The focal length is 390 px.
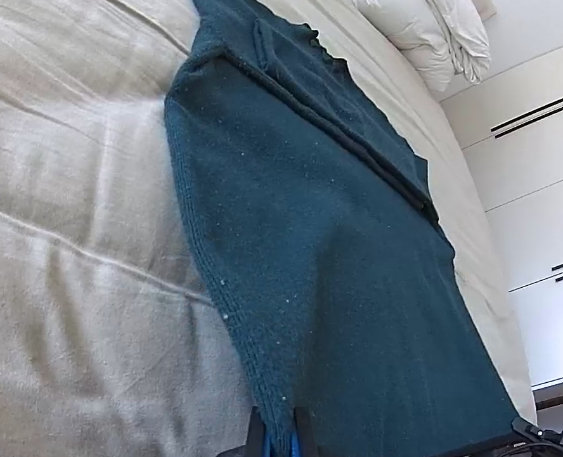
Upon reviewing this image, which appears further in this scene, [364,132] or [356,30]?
[356,30]

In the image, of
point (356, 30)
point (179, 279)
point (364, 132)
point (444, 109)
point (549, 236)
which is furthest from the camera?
point (444, 109)

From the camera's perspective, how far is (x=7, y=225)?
0.423 feet

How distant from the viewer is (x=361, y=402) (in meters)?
0.234

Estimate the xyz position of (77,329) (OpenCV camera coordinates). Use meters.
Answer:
(-0.081, 0.037, 0.135)

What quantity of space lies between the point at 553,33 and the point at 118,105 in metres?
2.861

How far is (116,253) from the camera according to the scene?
16.6 cm

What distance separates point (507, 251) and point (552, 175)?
0.538 metres

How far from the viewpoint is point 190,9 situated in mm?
326

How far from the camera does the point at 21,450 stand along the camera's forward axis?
0.094 metres

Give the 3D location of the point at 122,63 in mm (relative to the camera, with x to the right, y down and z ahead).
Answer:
(-100, -112, 223)

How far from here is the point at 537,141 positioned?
1924mm

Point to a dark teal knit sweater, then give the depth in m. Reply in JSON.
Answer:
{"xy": [313, 231], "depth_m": 0.286}

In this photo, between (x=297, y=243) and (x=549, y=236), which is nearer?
(x=297, y=243)

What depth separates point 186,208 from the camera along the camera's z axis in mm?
198

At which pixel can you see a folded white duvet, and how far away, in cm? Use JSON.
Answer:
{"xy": [421, 9], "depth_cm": 125.1}

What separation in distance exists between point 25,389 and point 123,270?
0.232 ft

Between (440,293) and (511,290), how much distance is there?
1.649 metres

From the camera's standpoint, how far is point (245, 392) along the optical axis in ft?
0.598
